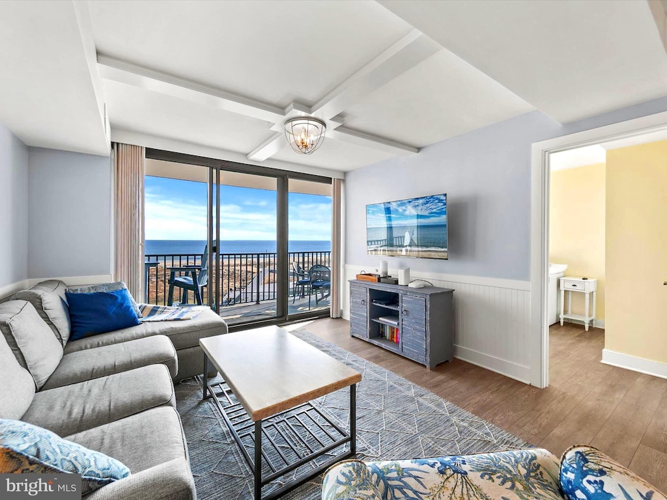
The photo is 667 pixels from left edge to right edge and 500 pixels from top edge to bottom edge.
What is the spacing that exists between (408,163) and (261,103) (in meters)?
2.08

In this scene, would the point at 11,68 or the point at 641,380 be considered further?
the point at 641,380

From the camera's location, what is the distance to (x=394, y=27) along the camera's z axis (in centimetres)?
155

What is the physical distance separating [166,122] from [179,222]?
4.61 ft

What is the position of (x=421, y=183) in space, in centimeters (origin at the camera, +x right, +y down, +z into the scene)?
(108, -81, 360)

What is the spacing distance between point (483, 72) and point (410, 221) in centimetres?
190

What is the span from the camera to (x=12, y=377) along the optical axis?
136 centimetres

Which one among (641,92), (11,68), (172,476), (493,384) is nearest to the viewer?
(172,476)

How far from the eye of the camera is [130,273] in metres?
3.22

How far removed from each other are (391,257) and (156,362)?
2.94 metres

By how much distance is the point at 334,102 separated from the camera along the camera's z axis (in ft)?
7.30

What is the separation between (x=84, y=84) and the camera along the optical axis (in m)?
1.71

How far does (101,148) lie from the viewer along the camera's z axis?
9.25 feet

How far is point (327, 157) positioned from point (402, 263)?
5.71 feet

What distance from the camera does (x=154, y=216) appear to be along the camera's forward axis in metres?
3.76

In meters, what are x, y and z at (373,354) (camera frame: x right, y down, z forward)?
(0.45, 1.17, 3.31)

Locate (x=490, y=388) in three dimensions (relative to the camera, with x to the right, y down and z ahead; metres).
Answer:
(1.34, 1.19, 2.53)

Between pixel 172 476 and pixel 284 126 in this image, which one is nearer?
pixel 172 476

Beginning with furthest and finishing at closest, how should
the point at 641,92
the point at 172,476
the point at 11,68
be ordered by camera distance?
1. the point at 641,92
2. the point at 11,68
3. the point at 172,476

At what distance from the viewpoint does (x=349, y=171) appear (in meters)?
4.79

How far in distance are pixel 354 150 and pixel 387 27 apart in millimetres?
2130

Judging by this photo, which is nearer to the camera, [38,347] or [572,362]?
[38,347]

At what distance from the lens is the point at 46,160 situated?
2799mm
